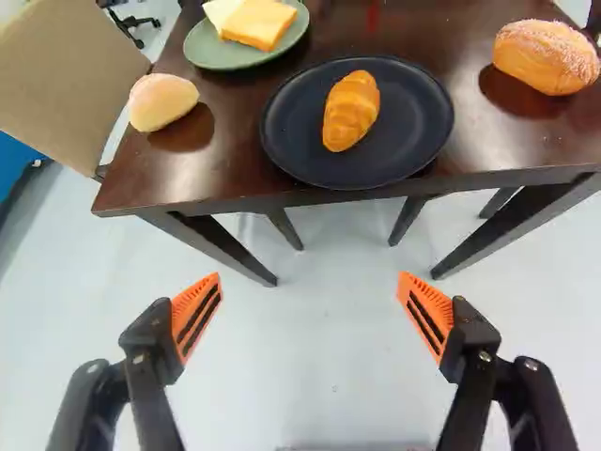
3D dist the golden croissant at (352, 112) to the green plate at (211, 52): 317 mm.
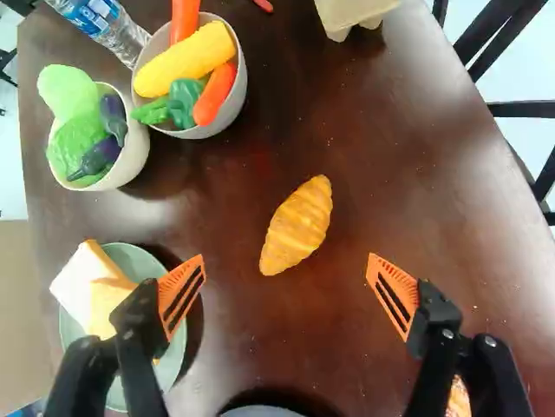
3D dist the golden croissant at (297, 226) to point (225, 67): 233 mm.
